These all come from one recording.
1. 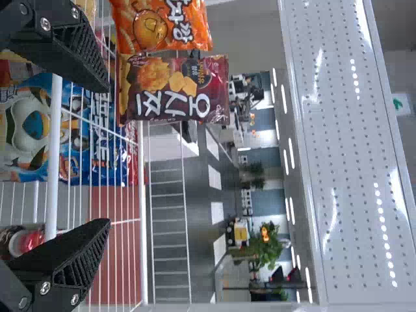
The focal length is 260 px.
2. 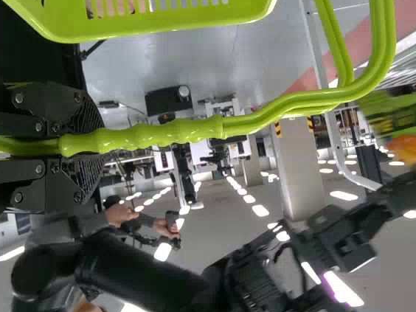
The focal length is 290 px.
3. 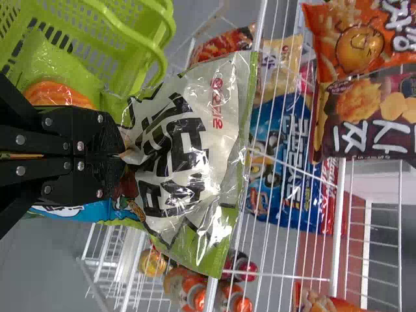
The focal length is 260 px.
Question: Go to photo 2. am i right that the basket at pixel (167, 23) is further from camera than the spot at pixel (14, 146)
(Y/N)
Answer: Y

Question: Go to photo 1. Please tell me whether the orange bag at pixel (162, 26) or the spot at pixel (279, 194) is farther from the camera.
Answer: spot at pixel (279, 194)

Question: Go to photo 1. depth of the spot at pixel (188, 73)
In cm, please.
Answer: 52

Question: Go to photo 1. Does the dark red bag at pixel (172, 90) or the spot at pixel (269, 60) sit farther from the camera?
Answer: spot at pixel (269, 60)

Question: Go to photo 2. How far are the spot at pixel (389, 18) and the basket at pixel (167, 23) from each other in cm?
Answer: 24

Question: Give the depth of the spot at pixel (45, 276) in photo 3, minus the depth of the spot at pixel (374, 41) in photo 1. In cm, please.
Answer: 52

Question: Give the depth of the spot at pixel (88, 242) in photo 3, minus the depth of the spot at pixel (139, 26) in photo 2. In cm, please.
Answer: 81

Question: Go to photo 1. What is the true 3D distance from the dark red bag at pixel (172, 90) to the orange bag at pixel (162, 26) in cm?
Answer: 15

